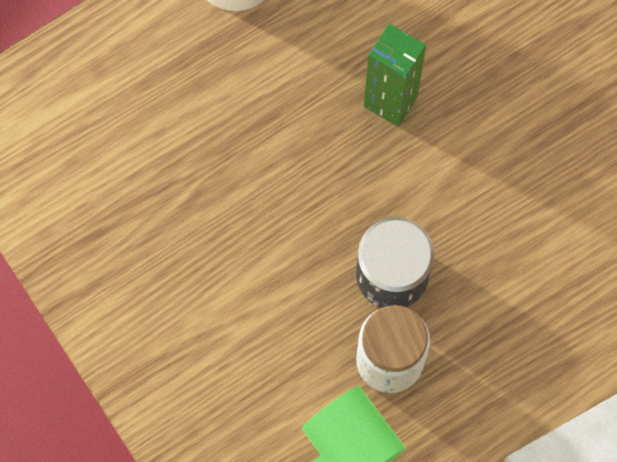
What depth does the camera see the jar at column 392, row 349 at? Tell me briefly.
The jar at column 392, row 349 has a depth from the camera of 2.23 meters.

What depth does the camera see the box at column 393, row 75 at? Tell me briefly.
The box at column 393, row 75 has a depth from the camera of 2.25 meters.

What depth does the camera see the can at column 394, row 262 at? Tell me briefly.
The can at column 394, row 262 has a depth from the camera of 2.28 meters.

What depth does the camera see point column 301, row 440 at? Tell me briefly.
Point column 301, row 440 has a depth from the camera of 2.36 meters.

